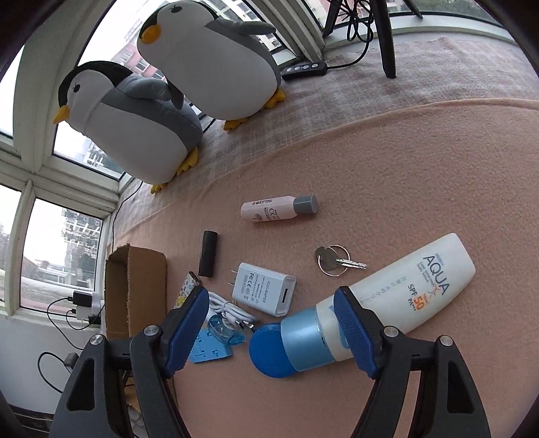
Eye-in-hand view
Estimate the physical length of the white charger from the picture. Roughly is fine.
0.05 m.
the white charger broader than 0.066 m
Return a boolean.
False
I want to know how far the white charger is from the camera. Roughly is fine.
0.16 m.
